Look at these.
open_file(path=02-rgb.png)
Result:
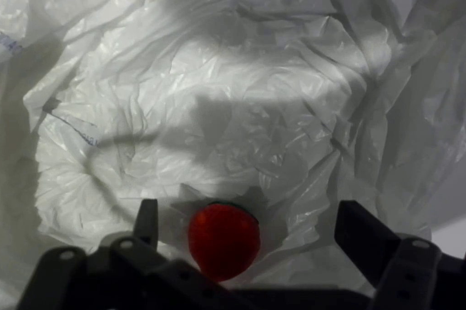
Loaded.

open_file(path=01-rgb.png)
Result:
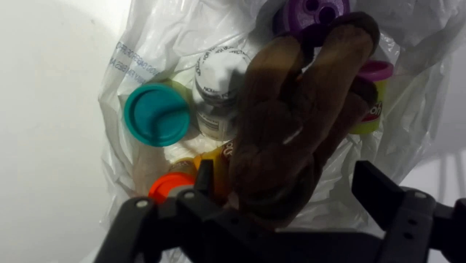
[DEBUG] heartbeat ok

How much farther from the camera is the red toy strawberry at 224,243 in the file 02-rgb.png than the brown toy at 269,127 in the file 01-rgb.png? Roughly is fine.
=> 50 mm
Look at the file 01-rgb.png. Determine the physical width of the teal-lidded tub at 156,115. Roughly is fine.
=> 51 mm
